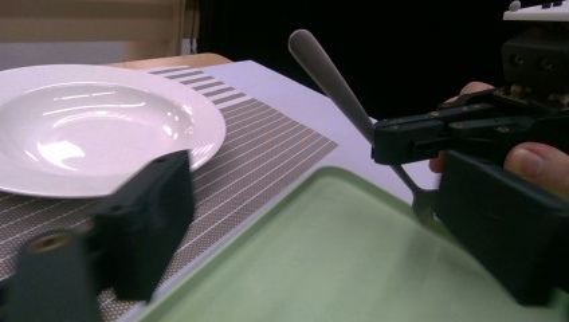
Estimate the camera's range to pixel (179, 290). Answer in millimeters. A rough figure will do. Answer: Around 173 millimetres.
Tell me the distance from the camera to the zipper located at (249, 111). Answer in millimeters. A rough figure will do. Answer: I don't see any zipper in this image.
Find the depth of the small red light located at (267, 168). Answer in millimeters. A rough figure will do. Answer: I don't see a small red light.
